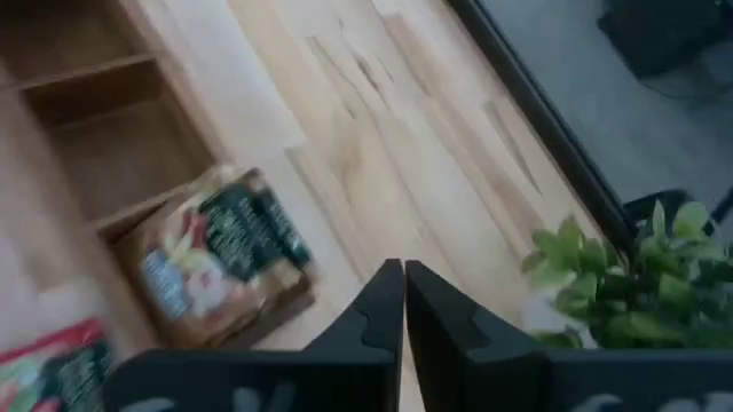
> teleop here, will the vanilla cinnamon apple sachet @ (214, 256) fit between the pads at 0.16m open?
yes
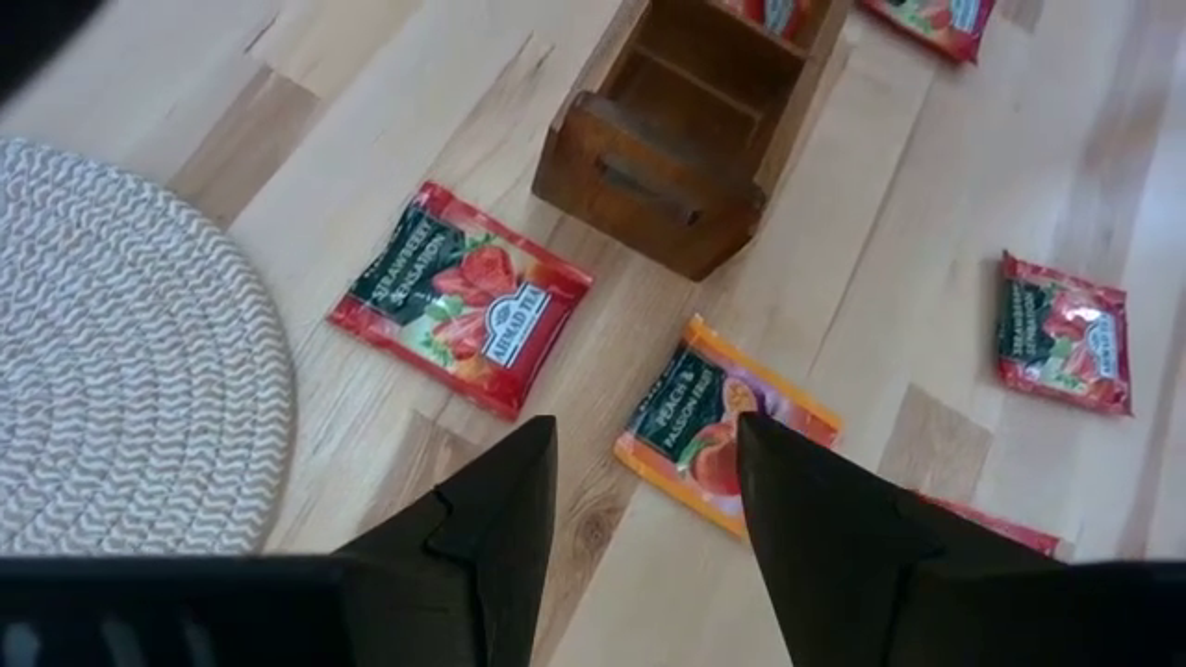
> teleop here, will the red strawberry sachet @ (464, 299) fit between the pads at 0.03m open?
no
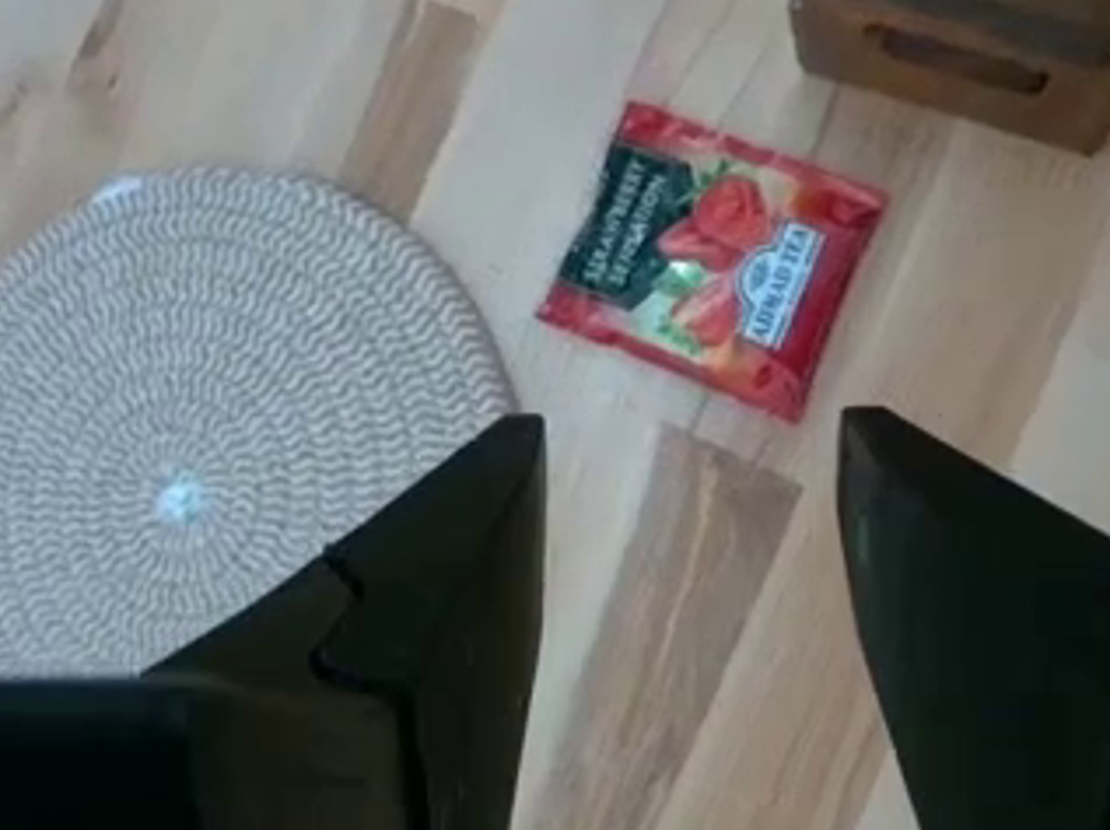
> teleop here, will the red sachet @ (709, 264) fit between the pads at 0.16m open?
yes
